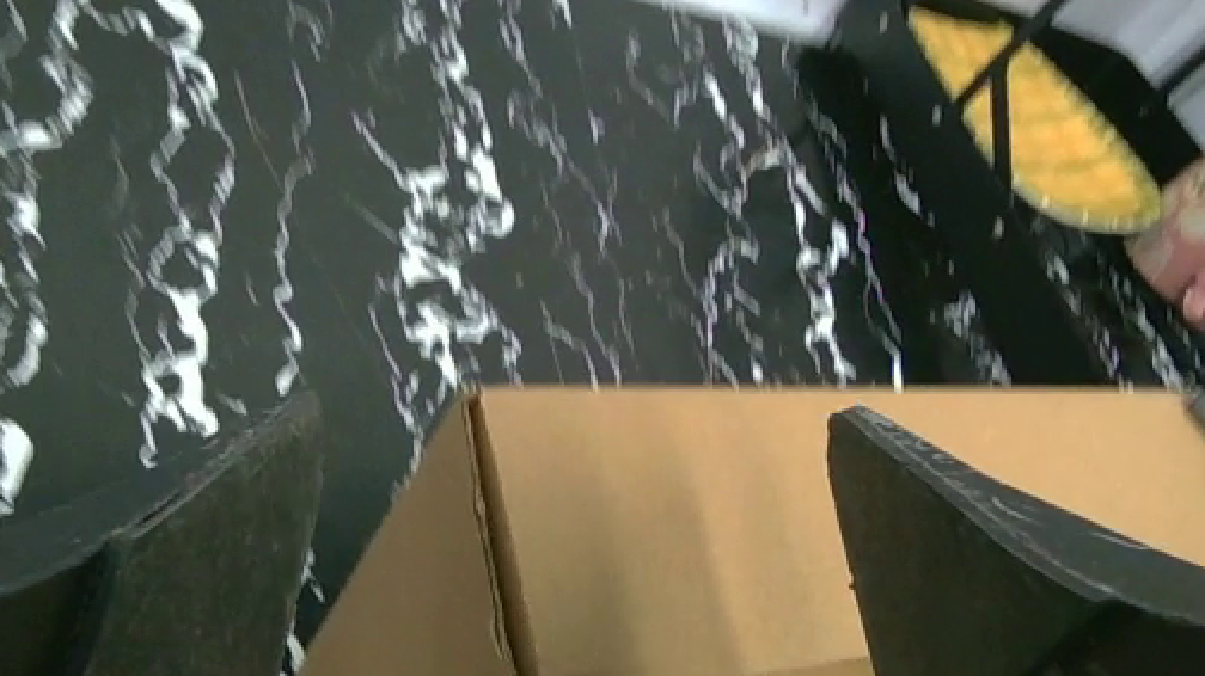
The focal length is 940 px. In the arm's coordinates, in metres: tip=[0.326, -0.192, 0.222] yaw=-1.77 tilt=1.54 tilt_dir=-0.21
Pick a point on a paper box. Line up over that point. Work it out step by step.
Paper box: at (584, 658)
Going straight down, the gripper lands at: (543, 471)
Offset right in the picture ≈ 0.008 m
Offset up in the picture ≈ -0.030 m
Picture right, in the arm's axes = (cos(yaw), sin(yaw)) = (cos(-1.77), sin(-1.77)) = (-0.198, -0.980)
Picture up, in the arm's axes = (-sin(yaw), cos(yaw)) = (0.980, -0.198)
Move = offset right × picture right + offset up × picture up = 0.008 × (-0.198, -0.980) + (-0.030) × (0.980, -0.198) = (-0.031, -0.002) m
Goal = tip + move = (0.326, -0.192) + (-0.031, -0.002) = (0.295, -0.194) m
Length of the move = √((-0.031)² + (-0.002)²) = 0.031 m
Lined up before the move (within 0.02 m)? 0.031 ≥ 0.02, so no
